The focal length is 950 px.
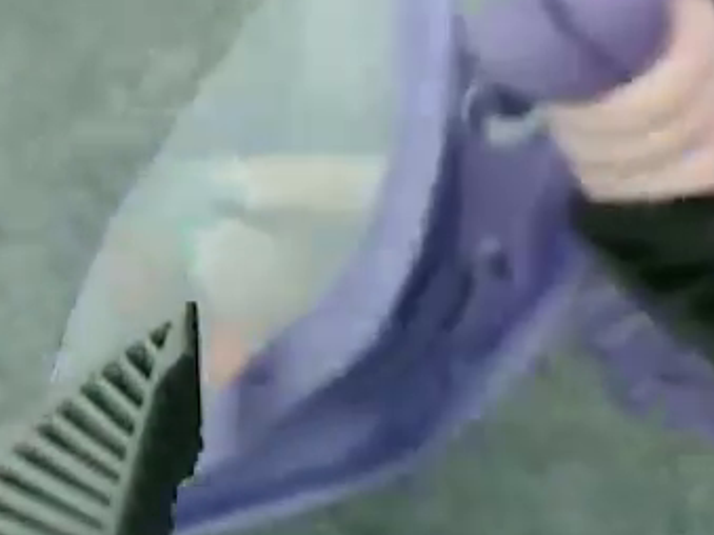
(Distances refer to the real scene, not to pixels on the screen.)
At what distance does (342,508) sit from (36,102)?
0.564ft

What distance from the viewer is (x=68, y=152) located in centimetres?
30.4

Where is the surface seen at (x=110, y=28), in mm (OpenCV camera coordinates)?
(-88, -86, 331)

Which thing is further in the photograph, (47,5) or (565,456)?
(47,5)

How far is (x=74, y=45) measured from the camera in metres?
0.328

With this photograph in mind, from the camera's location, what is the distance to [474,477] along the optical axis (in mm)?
251

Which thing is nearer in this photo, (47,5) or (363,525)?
(363,525)

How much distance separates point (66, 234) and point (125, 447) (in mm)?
201

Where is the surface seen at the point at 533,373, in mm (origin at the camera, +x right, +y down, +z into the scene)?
(47, 28, 263)

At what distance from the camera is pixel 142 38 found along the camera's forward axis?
0.327m

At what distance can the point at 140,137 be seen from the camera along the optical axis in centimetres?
30.6

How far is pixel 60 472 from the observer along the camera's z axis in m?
0.095

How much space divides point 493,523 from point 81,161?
167 millimetres

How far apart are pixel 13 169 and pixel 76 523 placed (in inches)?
9.30

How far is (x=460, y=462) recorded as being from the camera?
0.828ft

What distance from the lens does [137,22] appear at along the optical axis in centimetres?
33.1

